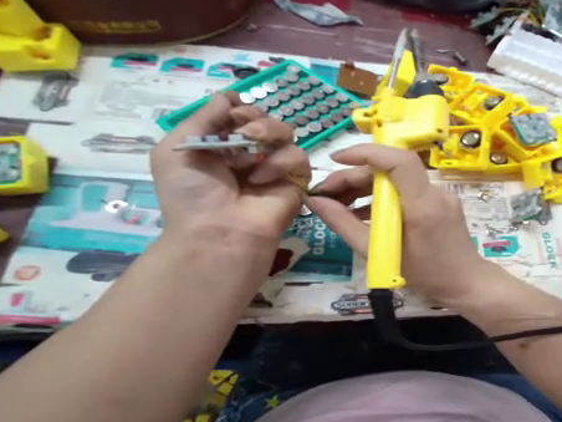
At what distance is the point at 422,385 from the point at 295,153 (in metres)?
0.288

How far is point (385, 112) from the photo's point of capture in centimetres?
21.2

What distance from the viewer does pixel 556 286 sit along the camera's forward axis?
0.251 metres

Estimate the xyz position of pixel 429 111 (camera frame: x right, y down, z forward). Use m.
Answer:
(0.078, -0.073, 0.206)

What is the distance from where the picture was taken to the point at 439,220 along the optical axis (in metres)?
0.192

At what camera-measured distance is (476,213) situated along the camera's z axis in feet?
0.955

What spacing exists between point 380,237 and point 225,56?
29.6 cm

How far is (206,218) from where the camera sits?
8.86 inches

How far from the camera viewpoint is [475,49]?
0.373 metres

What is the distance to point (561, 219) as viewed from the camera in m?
0.274

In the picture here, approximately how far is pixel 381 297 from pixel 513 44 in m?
0.369

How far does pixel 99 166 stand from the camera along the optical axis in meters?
0.359

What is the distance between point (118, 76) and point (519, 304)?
1.265 ft

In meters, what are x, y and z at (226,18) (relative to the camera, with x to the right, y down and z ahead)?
(-0.042, -0.224, 0.395)

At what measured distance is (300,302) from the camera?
283mm

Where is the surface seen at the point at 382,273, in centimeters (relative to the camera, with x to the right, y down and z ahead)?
(4.6, 4.0, 18.5)
